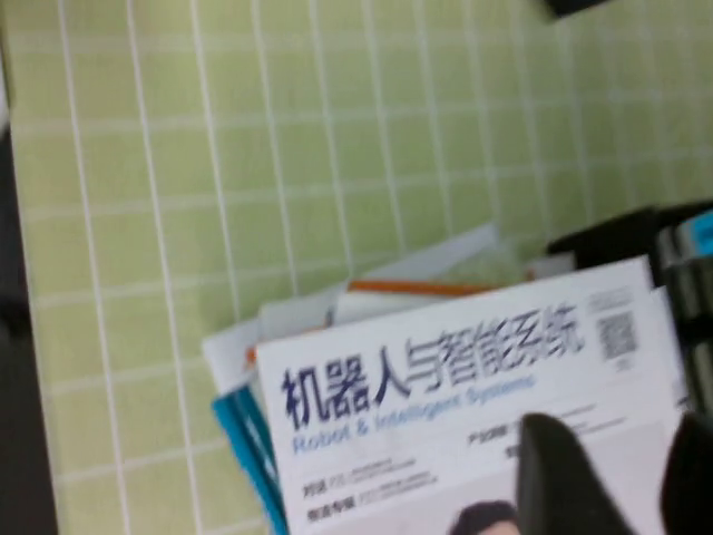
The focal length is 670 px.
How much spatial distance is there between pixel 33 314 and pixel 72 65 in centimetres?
15.5

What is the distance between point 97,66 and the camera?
0.42 m

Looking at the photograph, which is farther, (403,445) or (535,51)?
(535,51)

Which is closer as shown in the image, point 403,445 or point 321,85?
point 403,445

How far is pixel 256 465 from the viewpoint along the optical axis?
1.159 ft

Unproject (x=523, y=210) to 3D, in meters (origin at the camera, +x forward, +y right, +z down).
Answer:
(0.490, 0.127, -0.048)

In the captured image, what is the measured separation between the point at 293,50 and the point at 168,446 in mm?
269

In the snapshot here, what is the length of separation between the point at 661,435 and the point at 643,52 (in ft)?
1.06

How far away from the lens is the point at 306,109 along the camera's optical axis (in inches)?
17.87

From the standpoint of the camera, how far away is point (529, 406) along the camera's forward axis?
34.3 centimetres

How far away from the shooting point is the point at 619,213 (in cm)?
51.0

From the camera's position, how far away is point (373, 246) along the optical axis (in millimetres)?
451

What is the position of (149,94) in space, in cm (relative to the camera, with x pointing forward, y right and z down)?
(42.7, -12.5, -11.5)

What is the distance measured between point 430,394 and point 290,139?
0.20 metres

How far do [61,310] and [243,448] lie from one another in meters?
0.14

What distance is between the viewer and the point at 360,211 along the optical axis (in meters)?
0.45

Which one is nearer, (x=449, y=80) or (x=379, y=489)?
(x=379, y=489)

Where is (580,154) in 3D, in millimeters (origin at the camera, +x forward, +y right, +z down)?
(511, 176, -92)

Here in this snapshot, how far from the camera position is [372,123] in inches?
18.36

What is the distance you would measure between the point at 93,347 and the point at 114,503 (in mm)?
89

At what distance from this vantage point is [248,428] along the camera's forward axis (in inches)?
14.04
